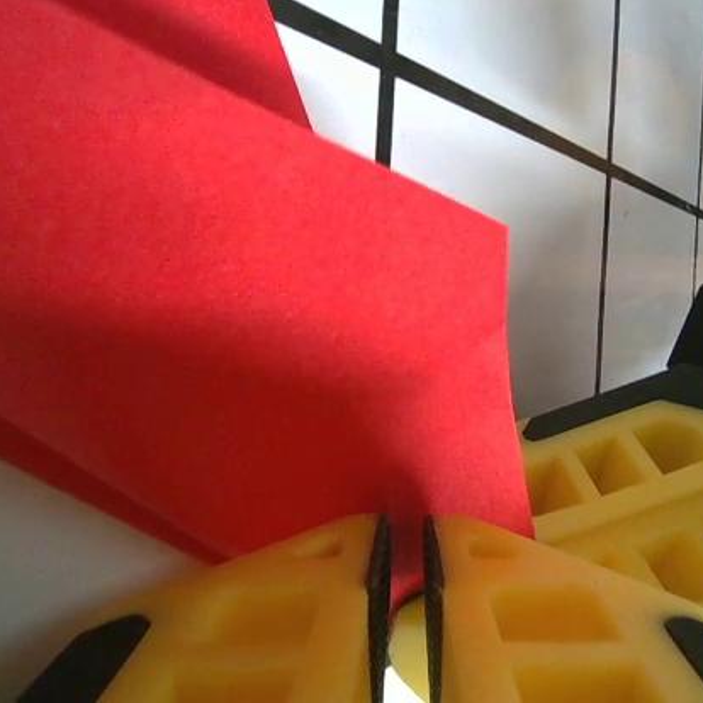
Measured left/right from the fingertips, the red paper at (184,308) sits 23 mm left.
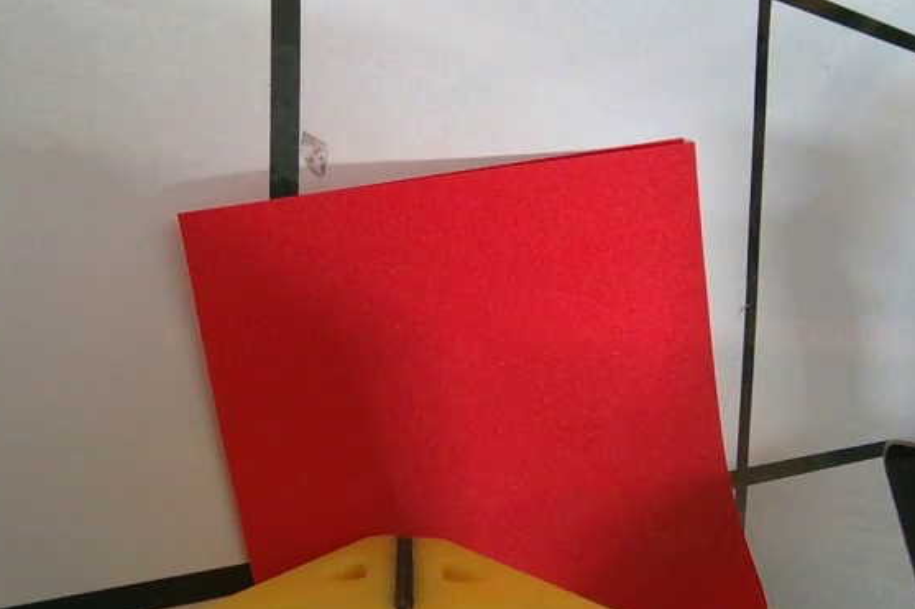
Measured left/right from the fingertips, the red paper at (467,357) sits 9 mm right.
